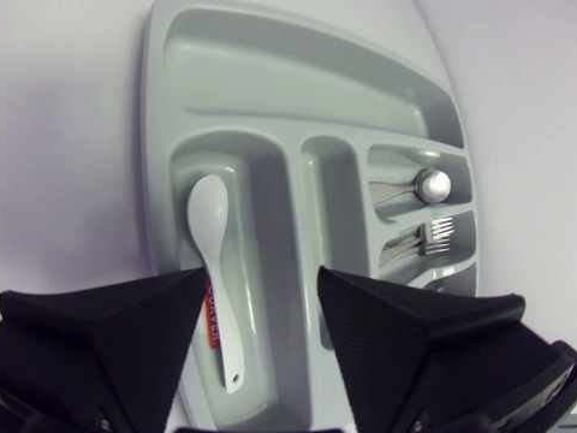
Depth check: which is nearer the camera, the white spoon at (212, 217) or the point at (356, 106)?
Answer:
The white spoon at (212, 217), it seems.
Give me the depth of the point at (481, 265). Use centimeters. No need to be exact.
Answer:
Looks like 52cm.
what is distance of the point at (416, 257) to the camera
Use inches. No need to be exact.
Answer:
Somewhere near 11in.
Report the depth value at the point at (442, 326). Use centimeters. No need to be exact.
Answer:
Somewhere near 5cm.
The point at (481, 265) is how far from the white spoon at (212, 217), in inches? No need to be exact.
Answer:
It's about 25in.
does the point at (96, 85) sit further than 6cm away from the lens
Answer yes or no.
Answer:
Yes.
